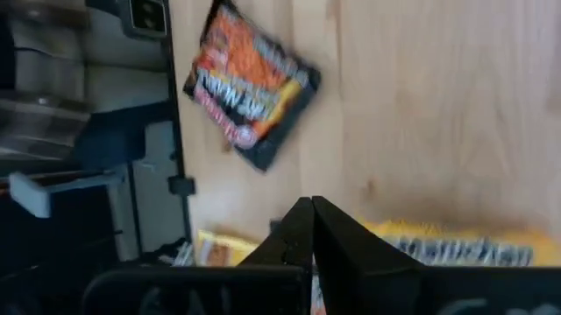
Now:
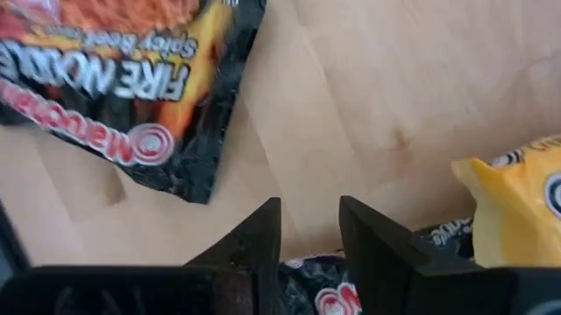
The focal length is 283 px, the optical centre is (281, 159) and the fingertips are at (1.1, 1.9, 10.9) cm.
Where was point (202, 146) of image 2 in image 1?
[266, 147]
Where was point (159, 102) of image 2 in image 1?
[254, 120]
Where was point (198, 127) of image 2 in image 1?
[268, 137]
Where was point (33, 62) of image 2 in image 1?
[210, 82]
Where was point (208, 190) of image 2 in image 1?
[266, 166]
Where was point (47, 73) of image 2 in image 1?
[214, 89]
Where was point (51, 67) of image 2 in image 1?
[216, 87]
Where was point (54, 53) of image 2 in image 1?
[219, 82]
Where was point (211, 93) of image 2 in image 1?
[279, 124]
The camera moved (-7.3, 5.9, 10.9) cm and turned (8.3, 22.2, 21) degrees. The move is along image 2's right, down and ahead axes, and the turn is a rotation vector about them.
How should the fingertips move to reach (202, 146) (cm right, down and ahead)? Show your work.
Match in image 1: (266, 147)
Lens distortion: small
With the camera's turn undone = (266, 147) rotated by (-8.3, -22.2, -21) degrees = (154, 217)
Shift in y = 217 - 146 = 71 px
Pixels from centre = 217 - 159 = 58 px
Depth = (focal length × move down - pixels from centre × move ahead) / shift = (283 × 5.9 - 58 × 10.9) / 71 = (1669.7 - 632.2) / 71 = 1037.5 / 71 = 14.6 cm
Right of the camera = (x - centre x) × depth / focal length = (202 - 281) × 14.6 / 283 = -4.1 cm
Down from the camera = (y - centre y) × depth / focal length = (146 - 159) × 14.6 / 283 = -0.7 cm
Offset = (right, down, depth) - fingertips = (-4.1, -0.7, 14.6) - (1.1, 1.9, 10.9) = (-5.2, -2.6, 3.7) cm
Between the fingers? no
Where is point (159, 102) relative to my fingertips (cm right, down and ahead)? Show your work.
Match in image 1: (254, 120)
Lens distortion: small
With the camera's turn undone = (254, 120) rotated by (-8.3, -22.2, -21) degrees = (129, 194)
Shift in y = 194 - 102 = 92 px
Pixels from centre = 194 - 159 = 35 px
Depth = (focal length × move down - pixels from centre × move ahead) / shift = (283 × 5.9 - 35 × 10.9) / 92 = (1669.7 - 381.5) / 92 = 1288.2 / 92 = 14.0 cm
Right of the camera = (x - centre x) × depth / focal length = (159 - 281) × 14.0 / 283 = -6.0 cm
Down from the camera = (y - centre y) × depth / focal length = (102 - 159) × 14.0 / 283 = -2.8 cm
Offset = (right, down, depth) - fingertips = (-6.0, -2.8, 14.0) - (1.1, 1.9, 10.9) = (-7.1, -4.7, 3.1) cm
Between the fingers? no
